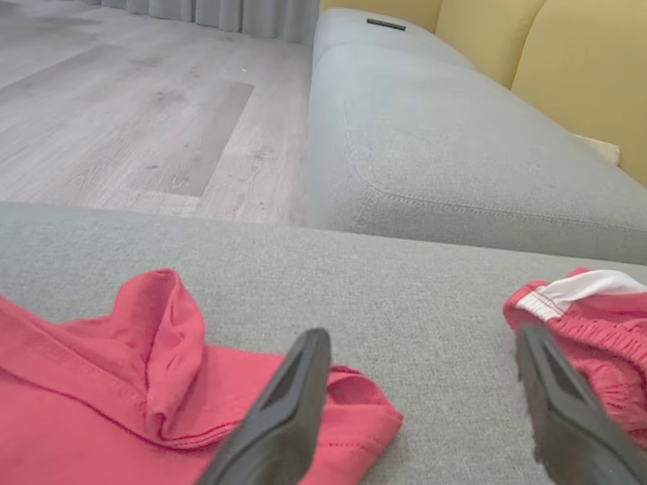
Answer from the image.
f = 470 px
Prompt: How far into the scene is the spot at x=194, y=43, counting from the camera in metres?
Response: 2.97 metres

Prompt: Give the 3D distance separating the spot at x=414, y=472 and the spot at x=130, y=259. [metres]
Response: 0.23 metres

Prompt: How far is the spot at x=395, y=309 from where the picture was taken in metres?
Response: 0.29 metres

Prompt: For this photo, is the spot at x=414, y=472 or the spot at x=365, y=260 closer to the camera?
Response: The spot at x=414, y=472

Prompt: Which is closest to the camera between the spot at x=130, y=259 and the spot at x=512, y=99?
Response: The spot at x=130, y=259

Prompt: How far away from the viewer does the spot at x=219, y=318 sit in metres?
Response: 0.27 metres

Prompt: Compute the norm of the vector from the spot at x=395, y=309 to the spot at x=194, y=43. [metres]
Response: 3.00 metres

